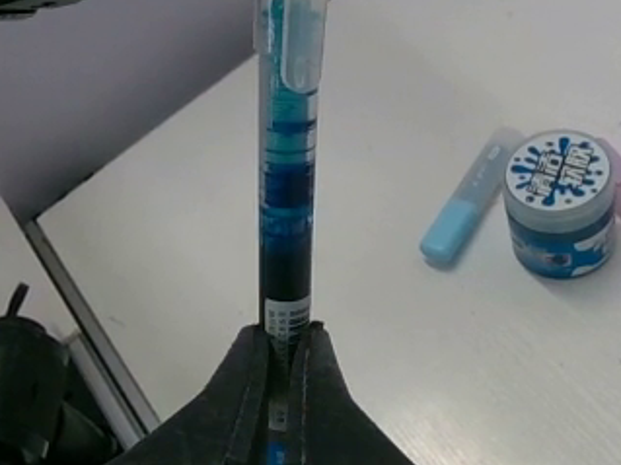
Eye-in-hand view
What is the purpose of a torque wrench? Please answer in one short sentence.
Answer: A torque wrench is used to tighten a fastener to a specified torque.
With the spot at pixel (470, 238) as zero, what's the depth of the spot at pixel (109, 22) in cm? Digits only.
Answer: 15.1
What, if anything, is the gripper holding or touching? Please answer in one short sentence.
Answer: The gripper is holding a slender, translucent blue pen-like tube with a white label.
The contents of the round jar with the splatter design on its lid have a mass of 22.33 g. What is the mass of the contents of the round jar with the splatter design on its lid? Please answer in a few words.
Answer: 22.33 g.
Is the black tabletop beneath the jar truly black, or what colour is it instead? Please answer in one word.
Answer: White.
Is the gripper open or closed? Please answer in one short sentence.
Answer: The gripper is closed.
